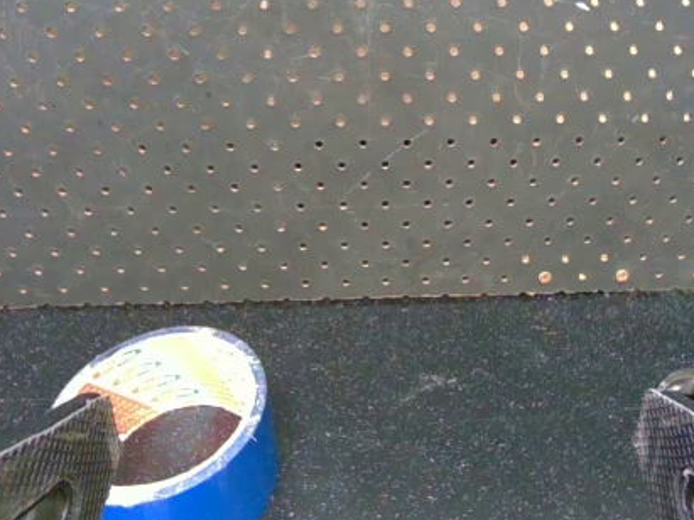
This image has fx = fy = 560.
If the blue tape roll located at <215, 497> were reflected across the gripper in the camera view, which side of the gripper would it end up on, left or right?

Right

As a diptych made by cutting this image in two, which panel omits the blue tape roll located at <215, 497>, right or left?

Right

